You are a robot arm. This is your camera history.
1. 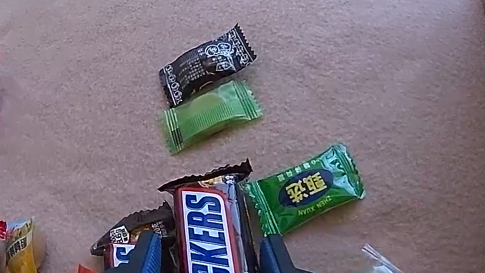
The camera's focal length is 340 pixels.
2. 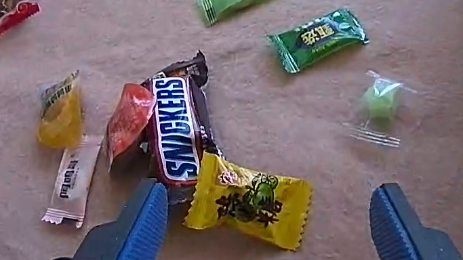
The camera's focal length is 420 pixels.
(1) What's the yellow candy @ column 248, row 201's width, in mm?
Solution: The estimated width of the yellow candy @ column 248, row 201 is 24 mm.
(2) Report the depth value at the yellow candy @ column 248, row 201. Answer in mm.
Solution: Measured from the camera, the yellow candy @ column 248, row 201 is 147 mm away.
